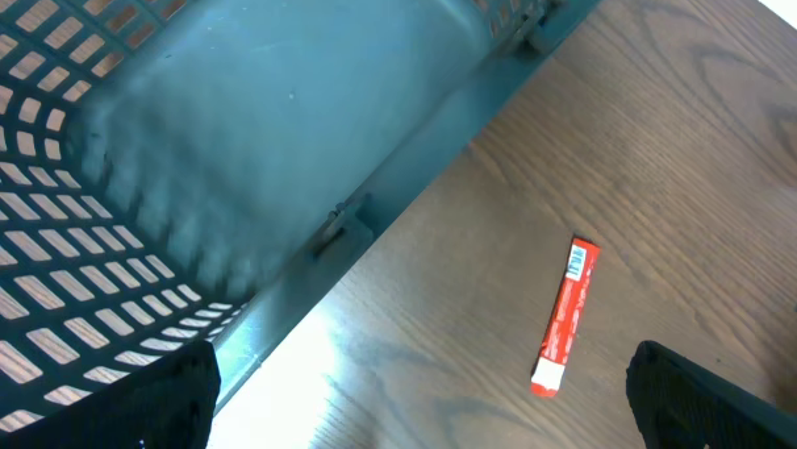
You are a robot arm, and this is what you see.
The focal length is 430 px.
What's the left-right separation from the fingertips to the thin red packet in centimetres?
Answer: right: 13.5
